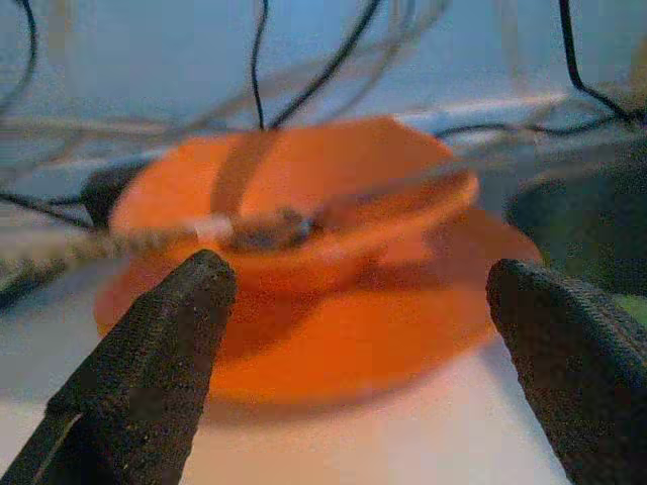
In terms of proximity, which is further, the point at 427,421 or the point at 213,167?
the point at 213,167

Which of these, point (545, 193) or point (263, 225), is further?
point (545, 193)

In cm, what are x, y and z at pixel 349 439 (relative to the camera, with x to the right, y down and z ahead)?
(0.9, 7.6, 15.8)

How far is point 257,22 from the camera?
337mm

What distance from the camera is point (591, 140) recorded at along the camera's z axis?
1.302 feet

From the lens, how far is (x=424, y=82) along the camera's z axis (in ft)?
1.289

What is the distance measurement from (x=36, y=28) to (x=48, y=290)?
0.217 m

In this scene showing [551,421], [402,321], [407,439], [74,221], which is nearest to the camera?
[551,421]

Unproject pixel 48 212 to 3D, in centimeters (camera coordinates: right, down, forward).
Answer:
(-24.8, -2.7, 36.1)

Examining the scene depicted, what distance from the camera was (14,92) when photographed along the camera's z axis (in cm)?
34.9

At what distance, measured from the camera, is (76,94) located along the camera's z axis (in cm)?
35.4

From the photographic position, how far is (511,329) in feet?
0.298

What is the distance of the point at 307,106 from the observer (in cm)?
38.5

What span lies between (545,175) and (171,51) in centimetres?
33.7

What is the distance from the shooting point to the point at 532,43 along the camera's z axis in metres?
0.386

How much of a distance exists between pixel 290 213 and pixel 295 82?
0.170 meters

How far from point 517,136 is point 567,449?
0.406 m

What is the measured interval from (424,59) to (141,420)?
1.292ft

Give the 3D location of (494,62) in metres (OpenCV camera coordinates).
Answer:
(0.162, -0.175, 0.391)

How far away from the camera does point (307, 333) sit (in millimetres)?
195

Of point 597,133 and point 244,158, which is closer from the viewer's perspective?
point 244,158

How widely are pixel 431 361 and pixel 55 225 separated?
1.099 ft

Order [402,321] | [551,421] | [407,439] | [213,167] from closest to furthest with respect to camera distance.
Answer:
[551,421], [407,439], [402,321], [213,167]
